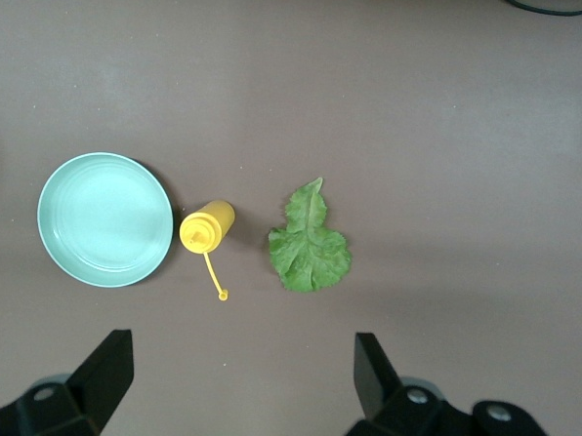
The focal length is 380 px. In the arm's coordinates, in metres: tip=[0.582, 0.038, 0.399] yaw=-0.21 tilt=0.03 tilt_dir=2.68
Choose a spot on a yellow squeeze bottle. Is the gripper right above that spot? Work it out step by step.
Yellow squeeze bottle: pixel (205, 226)
Spot straight below the gripper: (269, 214)
Offset right in the image ≈ -0.066 m
Offset up in the image ≈ 0.007 m (measured parallel to the ground, though from here the point appears below the landing spot)
Image right, in the arm's axes = (cos(yaw), sin(yaw)) = (cos(-0.21), sin(-0.21)) = (0.978, -0.208)
Image up, in the arm's axes = (-sin(yaw), cos(yaw)) = (0.208, 0.978)
Move = offset right × image right + offset up × image up = -0.066 × (0.978, -0.208) + 0.007 × (0.208, 0.978) = (-0.063, 0.021) m
New position = tip + move = (0.582, 0.038) + (-0.063, 0.021) = (0.519, 0.059) m
Distance to move = √((-0.063)² + 0.021²) = 0.066 m
Lined up (within 0.02 m)? 0.066 ≥ 0.02, so no
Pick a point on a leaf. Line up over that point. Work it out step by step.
Leaf: pixel (310, 255)
Spot straight below the gripper: (269, 214)
Offset right in the image ≈ 0.059 m
Offset up in the image ≈ -0.060 m
Image right, in the arm's axes = (cos(yaw), sin(yaw)) = (cos(-0.21), sin(-0.21)) = (0.978, -0.208)
Image up, in the arm's axes = (-sin(yaw), cos(yaw)) = (0.208, 0.978)
Move = offset right × image right + offset up × image up = 0.059 × (0.978, -0.208) + (-0.060) × (0.208, 0.978) = (0.045, -0.071) m
New position = tip + move = (0.582, 0.038) + (0.045, -0.071) = (0.627, -0.033) m
Distance to move = √(0.045² + (-0.071)²) = 0.084 m
Already lined up (within 0.02 m)? 0.084 ≥ 0.02, so no
